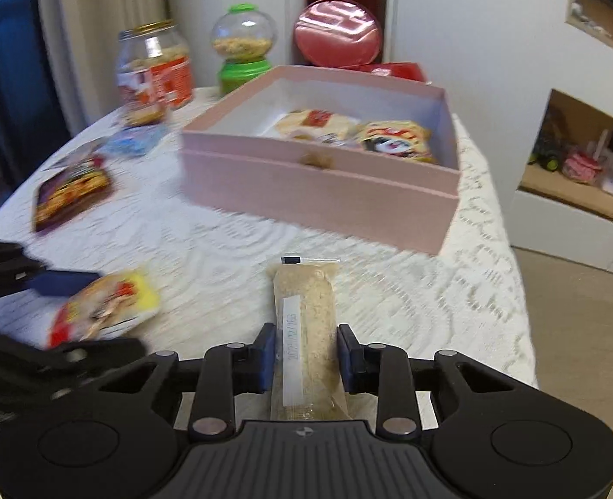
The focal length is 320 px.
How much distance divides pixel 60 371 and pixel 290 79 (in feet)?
1.191

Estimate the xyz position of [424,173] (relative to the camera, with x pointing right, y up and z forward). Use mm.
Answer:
(70, 45, 180)

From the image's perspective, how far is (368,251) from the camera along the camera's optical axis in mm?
218

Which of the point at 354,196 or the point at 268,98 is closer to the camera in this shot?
the point at 354,196

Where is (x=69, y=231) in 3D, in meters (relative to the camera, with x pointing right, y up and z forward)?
(-0.215, 0.017, 0.236)

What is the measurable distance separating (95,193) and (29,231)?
3.48 inches

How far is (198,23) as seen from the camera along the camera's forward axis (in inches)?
22.51

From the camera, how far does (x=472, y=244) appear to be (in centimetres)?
22.3

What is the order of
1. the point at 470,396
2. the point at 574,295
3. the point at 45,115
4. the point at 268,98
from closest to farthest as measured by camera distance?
the point at 470,396
the point at 268,98
the point at 45,115
the point at 574,295

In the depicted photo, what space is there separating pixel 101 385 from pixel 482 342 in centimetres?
18.7

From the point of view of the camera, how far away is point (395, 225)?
209 millimetres

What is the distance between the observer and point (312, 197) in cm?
21.6

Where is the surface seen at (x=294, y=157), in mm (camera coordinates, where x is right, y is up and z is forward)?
(-7, 59, 201)

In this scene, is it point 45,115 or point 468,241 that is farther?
point 45,115

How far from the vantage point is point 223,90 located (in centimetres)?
39.8

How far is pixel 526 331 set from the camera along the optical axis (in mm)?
169

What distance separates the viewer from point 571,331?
737mm

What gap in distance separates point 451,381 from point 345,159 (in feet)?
0.492

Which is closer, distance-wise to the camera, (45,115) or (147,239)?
(147,239)

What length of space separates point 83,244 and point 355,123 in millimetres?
301

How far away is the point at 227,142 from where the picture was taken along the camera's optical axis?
208 millimetres

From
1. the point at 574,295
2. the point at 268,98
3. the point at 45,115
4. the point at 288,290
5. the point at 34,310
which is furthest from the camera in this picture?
the point at 574,295

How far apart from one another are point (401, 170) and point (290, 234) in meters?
0.090
